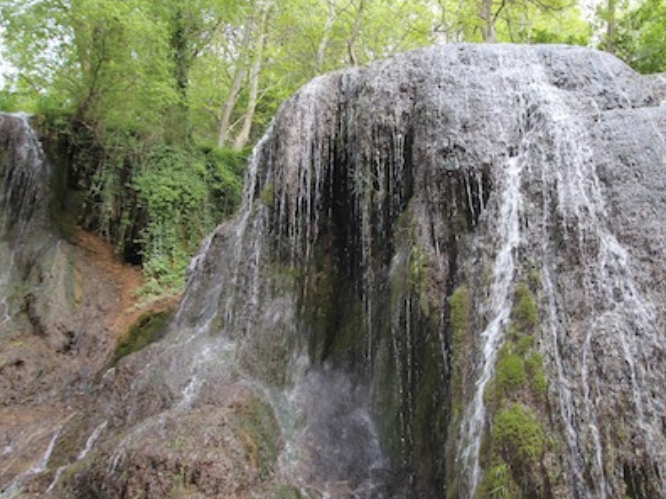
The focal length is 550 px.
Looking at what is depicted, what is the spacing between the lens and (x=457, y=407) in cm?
450

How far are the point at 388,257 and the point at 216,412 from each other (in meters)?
2.56

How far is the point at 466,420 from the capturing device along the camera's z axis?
171 inches

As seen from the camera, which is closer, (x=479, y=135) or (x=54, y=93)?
(x=479, y=135)

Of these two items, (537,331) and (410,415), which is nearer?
(537,331)

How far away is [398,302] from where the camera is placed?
19.4 feet

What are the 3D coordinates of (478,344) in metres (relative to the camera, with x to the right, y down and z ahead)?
(1.27, 0.81, 4.61)

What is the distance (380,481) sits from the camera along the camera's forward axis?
5.66 meters

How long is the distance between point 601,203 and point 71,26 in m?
10.2

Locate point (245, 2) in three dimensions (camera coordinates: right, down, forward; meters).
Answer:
(-2.16, -6.42, 14.28)

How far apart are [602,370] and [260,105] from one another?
1871 centimetres

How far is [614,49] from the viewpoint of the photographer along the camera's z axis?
12.9 meters

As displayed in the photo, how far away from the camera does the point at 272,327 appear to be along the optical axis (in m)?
7.27

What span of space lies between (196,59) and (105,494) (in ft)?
38.0

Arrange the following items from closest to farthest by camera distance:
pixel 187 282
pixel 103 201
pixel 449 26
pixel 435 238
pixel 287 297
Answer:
pixel 435 238
pixel 287 297
pixel 187 282
pixel 103 201
pixel 449 26

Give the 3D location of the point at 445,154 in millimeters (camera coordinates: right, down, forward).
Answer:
(1285, -1067, 5909)

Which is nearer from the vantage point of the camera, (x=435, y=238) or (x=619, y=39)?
(x=435, y=238)

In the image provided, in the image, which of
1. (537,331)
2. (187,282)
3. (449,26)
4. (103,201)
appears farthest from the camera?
(449,26)

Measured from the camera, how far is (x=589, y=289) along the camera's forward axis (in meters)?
4.38

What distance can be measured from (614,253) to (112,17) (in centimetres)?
970

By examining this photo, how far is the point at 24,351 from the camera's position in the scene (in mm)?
9543

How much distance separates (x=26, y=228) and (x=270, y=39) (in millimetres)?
9684

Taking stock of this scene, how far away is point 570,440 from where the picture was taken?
3.68 m
